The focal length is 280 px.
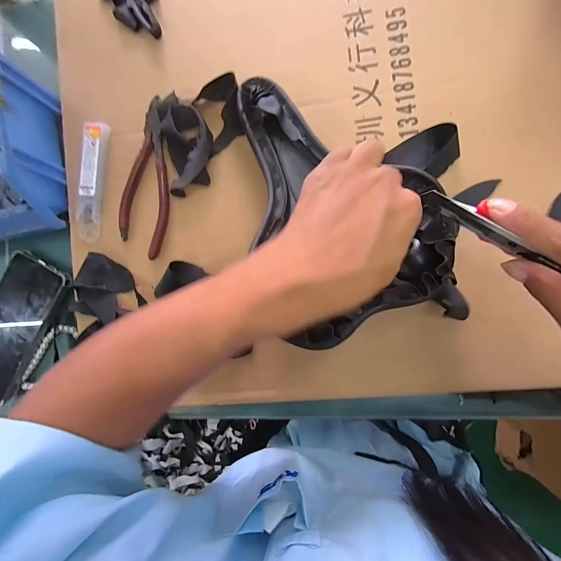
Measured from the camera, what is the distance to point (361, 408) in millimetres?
294

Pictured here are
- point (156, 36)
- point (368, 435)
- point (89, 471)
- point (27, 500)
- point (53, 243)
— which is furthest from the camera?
point (368, 435)

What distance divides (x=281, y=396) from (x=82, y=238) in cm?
27.7

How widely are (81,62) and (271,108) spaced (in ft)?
0.792

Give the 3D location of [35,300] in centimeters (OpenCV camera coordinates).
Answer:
(-27.7, 2.2, 31.6)

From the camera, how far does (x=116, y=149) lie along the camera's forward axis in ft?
1.005

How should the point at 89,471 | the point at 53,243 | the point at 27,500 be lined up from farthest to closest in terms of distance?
the point at 53,243
the point at 89,471
the point at 27,500

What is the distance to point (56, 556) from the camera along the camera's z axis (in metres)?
0.121

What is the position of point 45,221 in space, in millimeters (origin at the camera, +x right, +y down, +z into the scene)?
(-245, -62, 292)

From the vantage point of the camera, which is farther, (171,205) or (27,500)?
(171,205)

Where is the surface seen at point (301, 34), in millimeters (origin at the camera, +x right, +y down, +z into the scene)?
(22, -256, 292)

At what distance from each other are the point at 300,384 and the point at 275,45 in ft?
1.175

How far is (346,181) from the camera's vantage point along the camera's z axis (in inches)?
6.05

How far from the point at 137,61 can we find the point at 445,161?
34.3 cm

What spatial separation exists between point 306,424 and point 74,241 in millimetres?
377

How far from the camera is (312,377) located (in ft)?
0.971

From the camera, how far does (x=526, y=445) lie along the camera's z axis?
0.892 metres

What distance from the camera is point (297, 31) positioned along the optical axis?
0.293 m

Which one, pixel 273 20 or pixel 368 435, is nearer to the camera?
pixel 273 20

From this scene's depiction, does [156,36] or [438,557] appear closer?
[438,557]

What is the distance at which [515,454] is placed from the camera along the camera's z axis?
3.030 feet

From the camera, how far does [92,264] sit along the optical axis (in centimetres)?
30.0

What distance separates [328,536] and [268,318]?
0.150 m
